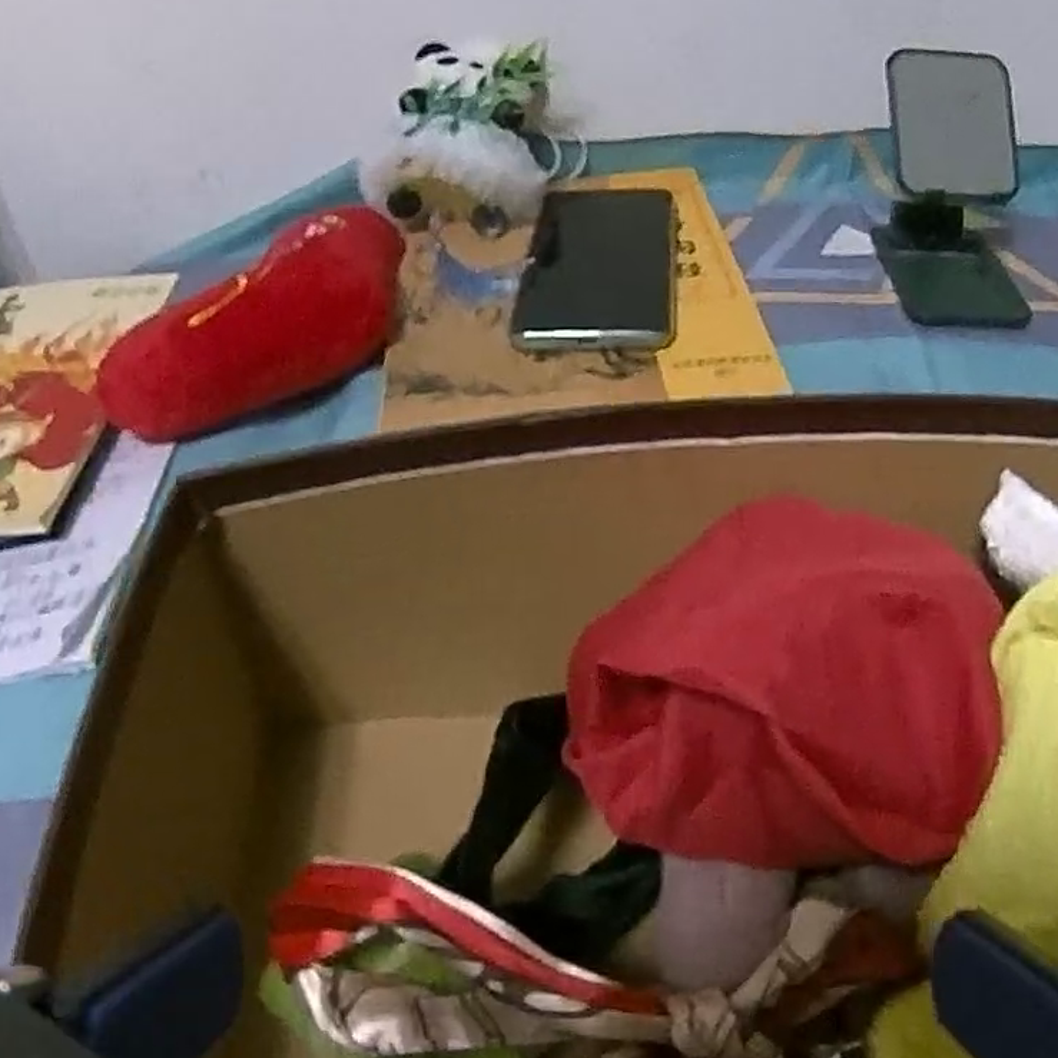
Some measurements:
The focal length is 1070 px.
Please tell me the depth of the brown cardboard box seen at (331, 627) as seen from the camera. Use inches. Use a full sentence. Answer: In camera coordinates, the brown cardboard box seen at (331, 627) has a depth of 12.0 inches.
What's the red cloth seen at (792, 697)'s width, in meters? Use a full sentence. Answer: In reality, the red cloth seen at (792, 697) is 0.094 meters wide.
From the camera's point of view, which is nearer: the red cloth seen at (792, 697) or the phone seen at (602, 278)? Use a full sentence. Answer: Of the red cloth seen at (792, 697) and the phone seen at (602, 278), the lower depth value goes to the red cloth.
